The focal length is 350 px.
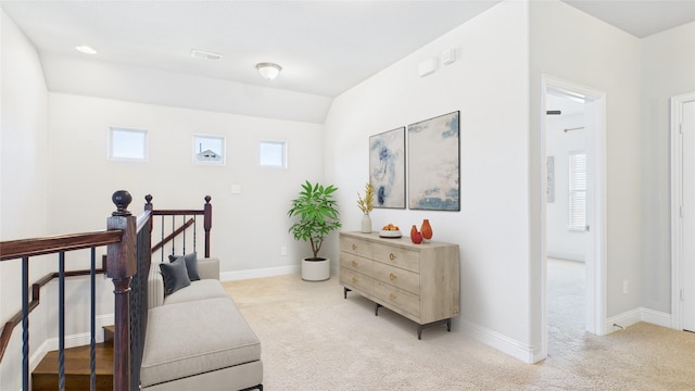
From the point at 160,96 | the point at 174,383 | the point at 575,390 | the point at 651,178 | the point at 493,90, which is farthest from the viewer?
the point at 160,96

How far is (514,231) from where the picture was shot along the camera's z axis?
2.76 metres

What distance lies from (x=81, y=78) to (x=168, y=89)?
0.95 m

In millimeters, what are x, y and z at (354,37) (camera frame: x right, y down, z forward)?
(72, -1611, 3521)

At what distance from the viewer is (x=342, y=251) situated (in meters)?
4.31

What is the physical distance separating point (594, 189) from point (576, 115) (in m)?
4.24

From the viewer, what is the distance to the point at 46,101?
4.21 m

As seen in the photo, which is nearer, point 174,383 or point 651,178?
point 174,383

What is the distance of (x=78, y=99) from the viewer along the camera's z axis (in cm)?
444

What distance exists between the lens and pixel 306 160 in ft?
19.5

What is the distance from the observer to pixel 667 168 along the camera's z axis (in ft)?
10.9

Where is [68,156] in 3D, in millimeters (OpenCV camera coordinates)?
(-3541, -490, 4391)

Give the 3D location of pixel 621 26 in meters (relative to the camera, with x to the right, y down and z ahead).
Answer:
(2.59, -1.60, 3.27)

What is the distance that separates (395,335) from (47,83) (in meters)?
4.99

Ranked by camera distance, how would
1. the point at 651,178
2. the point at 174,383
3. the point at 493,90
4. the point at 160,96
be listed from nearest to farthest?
the point at 174,383 → the point at 493,90 → the point at 651,178 → the point at 160,96

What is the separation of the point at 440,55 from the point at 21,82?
4161 millimetres

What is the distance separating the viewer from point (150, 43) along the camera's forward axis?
12.0 feet

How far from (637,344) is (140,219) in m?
3.89

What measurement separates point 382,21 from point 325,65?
49.1 inches

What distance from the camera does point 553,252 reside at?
22.9 feet

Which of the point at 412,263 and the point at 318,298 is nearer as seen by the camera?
the point at 412,263

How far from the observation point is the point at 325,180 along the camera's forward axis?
603 cm

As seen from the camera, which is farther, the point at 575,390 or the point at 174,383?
the point at 575,390
